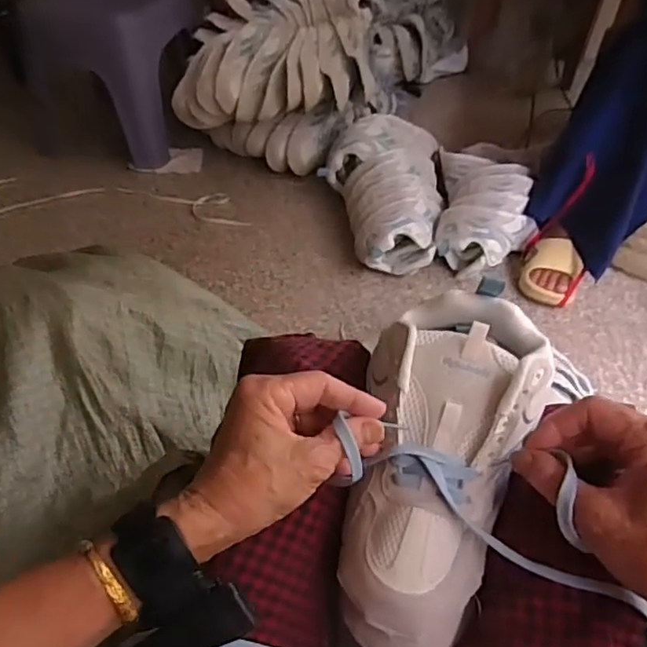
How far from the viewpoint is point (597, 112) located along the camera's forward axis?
1.148m

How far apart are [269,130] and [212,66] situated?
0.608 feet

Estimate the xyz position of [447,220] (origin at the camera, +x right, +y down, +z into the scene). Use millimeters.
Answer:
(232, -186, 1224)

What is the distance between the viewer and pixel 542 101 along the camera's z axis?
5.774ft

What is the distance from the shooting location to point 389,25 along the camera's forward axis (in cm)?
168.8

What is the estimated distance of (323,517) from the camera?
1.319 ft

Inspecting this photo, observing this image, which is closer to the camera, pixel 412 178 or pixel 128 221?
pixel 412 178

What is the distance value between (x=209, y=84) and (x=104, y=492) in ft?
3.416

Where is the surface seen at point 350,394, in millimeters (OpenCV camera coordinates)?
(15, 46, 366)

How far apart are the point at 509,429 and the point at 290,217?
1.067 m

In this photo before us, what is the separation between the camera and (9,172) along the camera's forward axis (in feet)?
5.076

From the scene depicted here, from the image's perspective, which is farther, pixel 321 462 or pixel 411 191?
pixel 411 191

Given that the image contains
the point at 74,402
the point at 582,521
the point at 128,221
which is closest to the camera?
the point at 582,521

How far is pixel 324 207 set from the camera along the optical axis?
56.28 inches

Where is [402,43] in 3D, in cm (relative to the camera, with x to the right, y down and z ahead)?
(19.2, -70.6, 171.9)

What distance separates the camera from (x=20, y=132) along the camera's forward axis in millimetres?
1657

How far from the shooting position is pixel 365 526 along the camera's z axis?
1.239 feet

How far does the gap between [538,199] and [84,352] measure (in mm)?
906

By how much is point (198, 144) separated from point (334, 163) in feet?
1.436

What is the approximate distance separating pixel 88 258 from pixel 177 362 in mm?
198

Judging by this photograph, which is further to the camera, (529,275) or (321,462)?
(529,275)

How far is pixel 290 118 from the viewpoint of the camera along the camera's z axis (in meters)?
1.499

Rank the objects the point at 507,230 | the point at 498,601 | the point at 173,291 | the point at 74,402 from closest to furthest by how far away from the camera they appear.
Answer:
the point at 498,601
the point at 74,402
the point at 173,291
the point at 507,230
